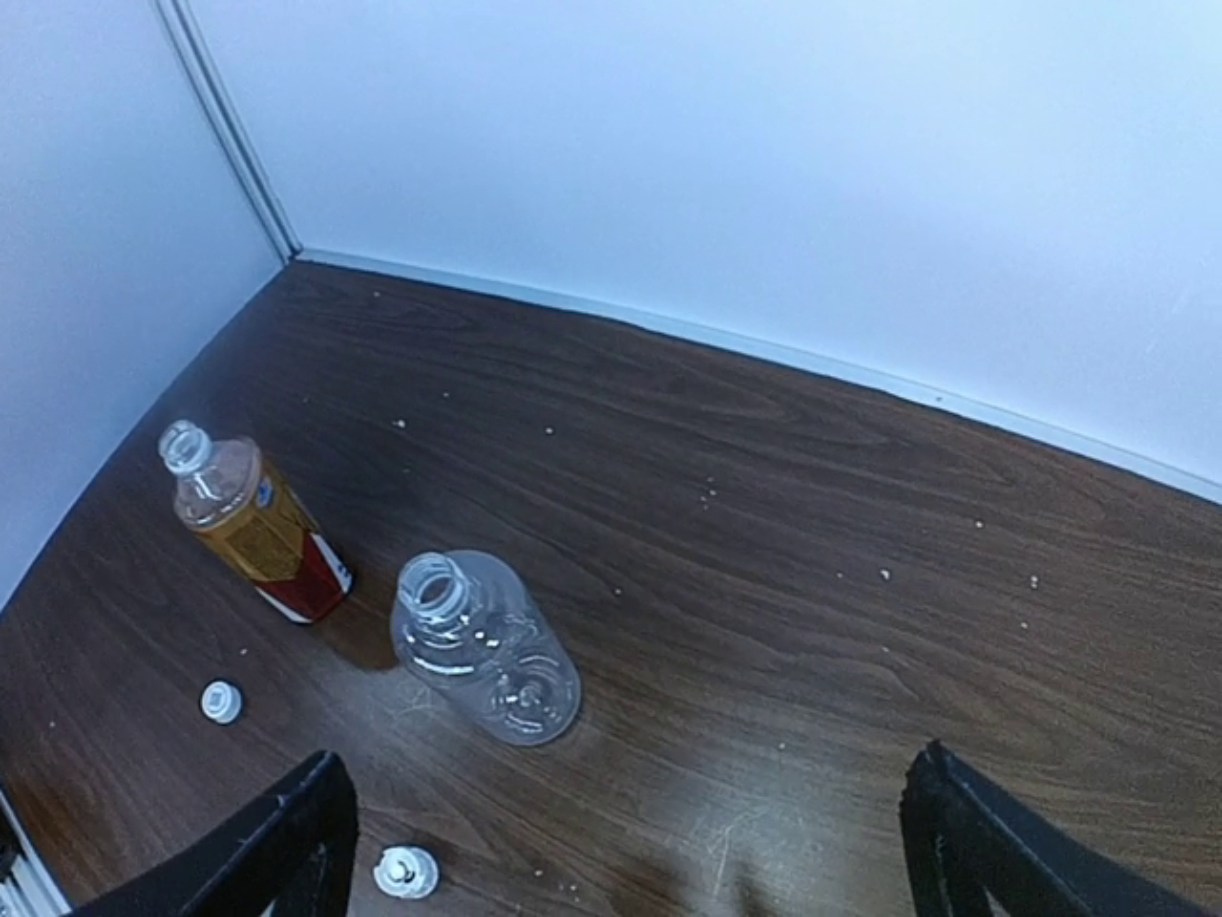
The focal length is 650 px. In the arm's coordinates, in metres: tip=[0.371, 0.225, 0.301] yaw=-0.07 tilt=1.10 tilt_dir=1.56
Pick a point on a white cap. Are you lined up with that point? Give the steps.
White cap: pixel (405, 874)
Spot straight below the gripper: (697, 869)
Error right in the picture ~ -0.167 m
Error up in the picture ~ -0.009 m
Picture right, in the arm's axes = (cos(yaw), sin(yaw)) = (cos(-0.07), sin(-0.07)) = (0.998, -0.070)
Picture up, in the arm's axes = (-sin(yaw), cos(yaw)) = (0.070, 0.998)
Move = error right * picture right + error up * picture up = -0.167 * (0.998, -0.070) + (-0.009) * (0.070, 0.998) = (-0.167, 0.003) m
Goal = tip + move = (0.371, 0.225) + (-0.167, 0.003) = (0.204, 0.228) m
Length of the move = sqrt((-0.167)**2 + 0.003**2) = 0.167 m
Lined up (within 0.02 m)? 0.167 >= 0.02, so no
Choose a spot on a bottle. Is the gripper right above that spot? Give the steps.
Bottle: pixel (235, 501)
Spot straight below the gripper: (697, 869)
Error right in the picture ~ -0.253 m
Error up in the picture ~ 0.181 m
Picture right, in the arm's axes = (cos(yaw), sin(yaw)) = (cos(-0.07), sin(-0.07)) = (0.998, -0.070)
Picture up, in the arm's axes = (-sin(yaw), cos(yaw)) = (0.070, 0.998)
Move = error right * picture right + error up * picture up = -0.253 * (0.998, -0.070) + 0.181 * (0.070, 0.998) = (-0.240, 0.198) m
Goal = tip + move = (0.371, 0.225) + (-0.240, 0.198) = (0.131, 0.423) m
Length of the move = sqrt((-0.240)**2 + 0.198**2) = 0.311 m
Lined up (within 0.02 m)? 0.311 >= 0.02, so no
